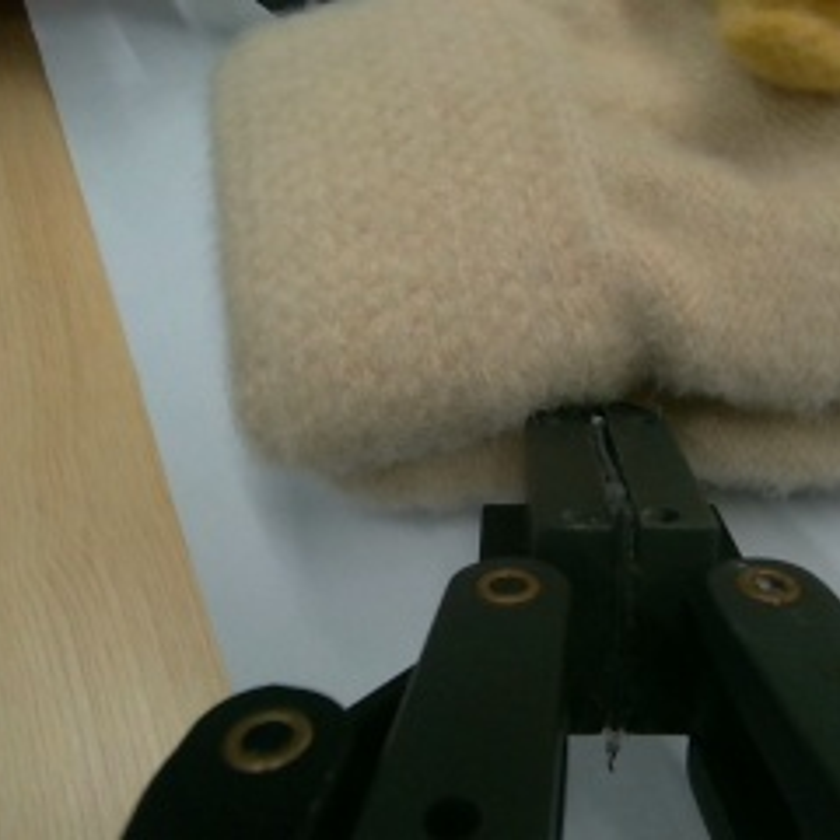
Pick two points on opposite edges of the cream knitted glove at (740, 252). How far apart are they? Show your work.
True size ≈ 6.5 cm
Edges: (740, 71), (740, 484)
Size in pixels = 484 - 71 = 413 px
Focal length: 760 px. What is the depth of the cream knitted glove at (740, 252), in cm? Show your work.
Distance = focal length * true size / size in pixels = 760 * 6.5 / 413 = 12.0 cm
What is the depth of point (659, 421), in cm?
10.2
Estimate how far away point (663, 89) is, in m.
0.117
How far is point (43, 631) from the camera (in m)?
0.140
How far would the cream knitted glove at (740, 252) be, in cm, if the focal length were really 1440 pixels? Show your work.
Distance = focal length * true size / size in pixels = 1440 * 6.5 / 413 = 22.7 cm
